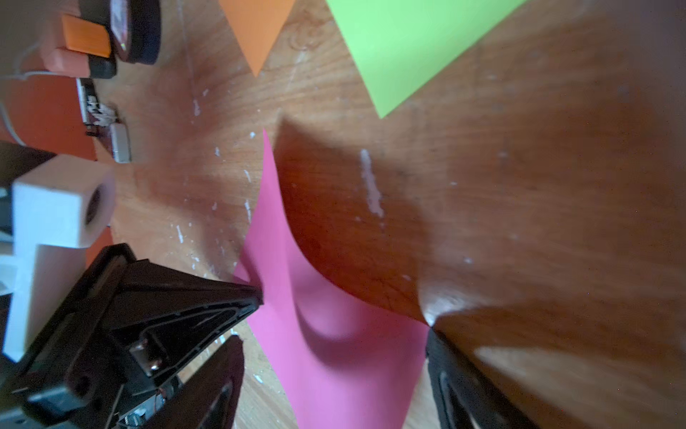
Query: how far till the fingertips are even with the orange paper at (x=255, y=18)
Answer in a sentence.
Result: Moving straight along its axis, the tool tip reaches the level of the orange paper at (x=255, y=18) after 104 millimeters.
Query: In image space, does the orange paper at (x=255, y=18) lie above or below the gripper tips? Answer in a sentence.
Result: In the image, the orange paper at (x=255, y=18) is above the gripper tips.
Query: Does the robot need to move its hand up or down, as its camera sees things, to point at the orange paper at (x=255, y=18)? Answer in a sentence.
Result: From the wrist cam's viewpoint, getting the tool on the orange paper at (x=255, y=18) means going up.
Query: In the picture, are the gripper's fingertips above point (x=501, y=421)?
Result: Yes.
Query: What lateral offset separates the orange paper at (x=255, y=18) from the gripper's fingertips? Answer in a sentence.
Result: With respect to the gripper tips, the lateral displacement of the orange paper at (x=255, y=18) is 47 millimeters to the left.
